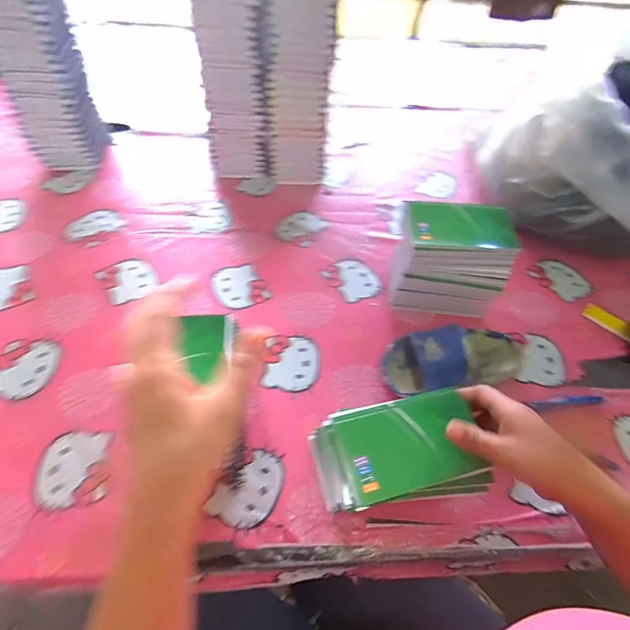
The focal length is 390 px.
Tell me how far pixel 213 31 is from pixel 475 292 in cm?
50.7

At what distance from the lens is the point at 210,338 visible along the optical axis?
0.425m

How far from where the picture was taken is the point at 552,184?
563mm

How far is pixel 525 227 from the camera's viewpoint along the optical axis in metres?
0.629

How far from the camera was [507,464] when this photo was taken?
33.6 centimetres

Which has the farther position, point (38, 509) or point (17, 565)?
point (38, 509)

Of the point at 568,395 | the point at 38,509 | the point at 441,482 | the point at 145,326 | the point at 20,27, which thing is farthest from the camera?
the point at 20,27

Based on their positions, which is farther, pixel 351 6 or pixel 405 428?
pixel 351 6

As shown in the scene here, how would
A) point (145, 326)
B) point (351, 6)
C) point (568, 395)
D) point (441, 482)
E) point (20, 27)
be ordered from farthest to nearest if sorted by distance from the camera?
point (351, 6) → point (20, 27) → point (568, 395) → point (441, 482) → point (145, 326)

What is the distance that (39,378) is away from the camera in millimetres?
460

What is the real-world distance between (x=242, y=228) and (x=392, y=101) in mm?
940

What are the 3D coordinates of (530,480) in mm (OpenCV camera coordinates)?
(180, 139, 331)

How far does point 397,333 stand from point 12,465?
46.4 centimetres

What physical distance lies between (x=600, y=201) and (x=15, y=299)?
0.792 m

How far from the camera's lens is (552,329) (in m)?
0.552

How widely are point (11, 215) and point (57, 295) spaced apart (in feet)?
0.666

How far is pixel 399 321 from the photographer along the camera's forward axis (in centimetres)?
53.5

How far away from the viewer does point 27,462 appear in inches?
16.17

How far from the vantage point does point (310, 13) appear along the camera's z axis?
1.733 ft

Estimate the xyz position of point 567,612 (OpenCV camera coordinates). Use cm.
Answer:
(16.3, 19.3, 25.5)

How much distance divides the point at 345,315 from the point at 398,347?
88 mm

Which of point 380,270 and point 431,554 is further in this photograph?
point 380,270

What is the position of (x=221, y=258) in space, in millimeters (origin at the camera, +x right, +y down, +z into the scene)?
(-139, -84, 581)
